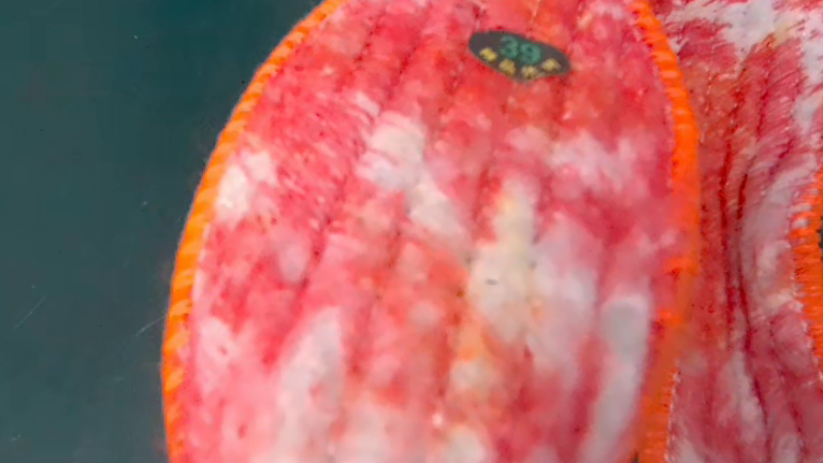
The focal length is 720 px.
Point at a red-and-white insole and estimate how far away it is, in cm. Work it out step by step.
Location: (420, 306)
Opposite edges: (172, 301), (635, 443)
Apparent span = sqrt((635 - 172)^2 + (443 - 301)^2) = 484 px
Actual span: about 5.6 cm
Depth = focal length * actual span / apparent span = 720 * 5.6 / 484 = 8.3 cm
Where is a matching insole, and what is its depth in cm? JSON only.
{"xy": [762, 285], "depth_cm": 19.4}
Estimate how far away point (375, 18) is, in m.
0.106
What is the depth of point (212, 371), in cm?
8.2
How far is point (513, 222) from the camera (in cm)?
8.2
